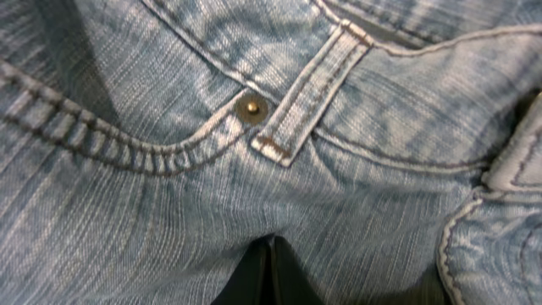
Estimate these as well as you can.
Question: Checking: how far is the spot at <322, 194> from the spot at <167, 276>?
a. 0.036 metres
b. 0.071 metres
Answer: b

Question: Depth comparison between the spot at <322, 194> and the spot at <259, 285>: which is farther?
a. the spot at <259, 285>
b. the spot at <322, 194>
Answer: b

Question: Estimate the distance between the camera and the spot at <168, 283>.
a. 0.052 metres
b. 0.107 metres
Answer: b

Question: Tell me the distance from the viewpoint to the spot at <412, 203>.
a. 0.122 metres
b. 0.222 metres
c. 0.067 metres
Answer: a

